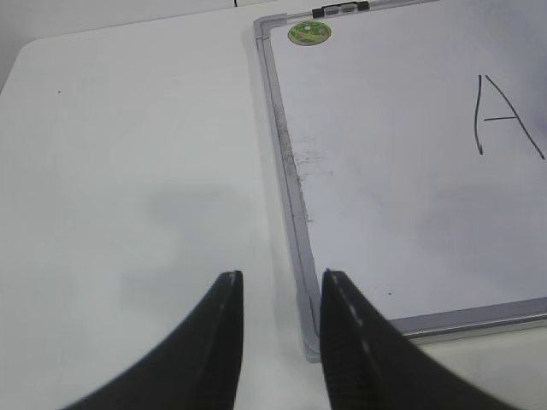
I'm trying to tell which is farther from the camera, the surface at [494, 111] or the surface at [463, 388]. -> the surface at [494, 111]
Please report the distance between the lens and the surface at [52, 211]. In centimeters, please. -> about 41.1 centimetres
I'm wondering how far the surface at [251, 368] is from the surface at [52, 211]. In centimeters, please. -> about 25.2 centimetres
Could you estimate how far the surface at [488, 110] is from the camera? In centimeters, please. -> about 43.2 centimetres
Tell me how far into the scene the surface at [251, 368] sits, measured from the camera. In centimeters, please. -> about 29.8 centimetres
Depth estimate for the surface at [508, 52], please. In centimeters, please. -> about 48.8 centimetres
More than 20 centimetres between the camera and the surface at [14, 155]? -> yes
